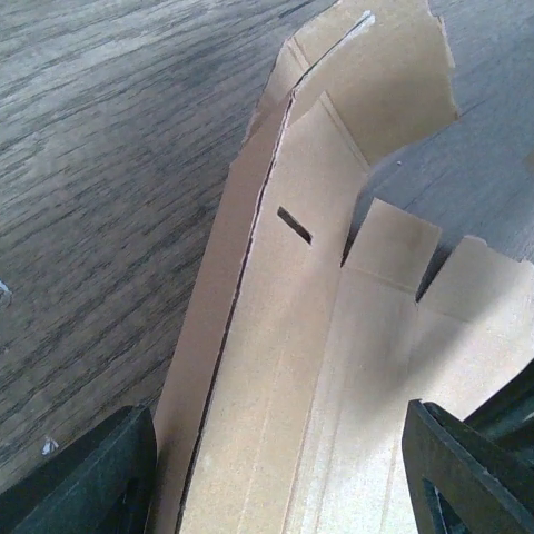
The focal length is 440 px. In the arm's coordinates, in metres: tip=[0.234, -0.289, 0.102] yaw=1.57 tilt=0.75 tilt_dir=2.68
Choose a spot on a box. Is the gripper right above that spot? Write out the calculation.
Box: at (308, 347)
Spot straight below the gripper: (193, 402)
Error right in the image ≈ 0.048 m
Error up in the image ≈ 0.022 m
Image right, in the arm's axes = (cos(yaw), sin(yaw)) = (cos(1.57), sin(1.57)) = (0.001, 1.000)
Image up, in the arm's axes = (-sin(yaw), cos(yaw)) = (-1.000, 0.001)
Move = error right * image right + error up * image up = 0.048 * (0.001, 1.000) + 0.022 * (-1.000, 0.001) = (-0.022, 0.048) m
Goal = tip + move = (0.234, -0.289) + (-0.022, 0.048) = (0.212, -0.241) m
Length of the move = sqrt((-0.022)^2 + 0.048^2) = 0.053 m
Lined up (within 0.02 m)? 0.053 >= 0.02, so no
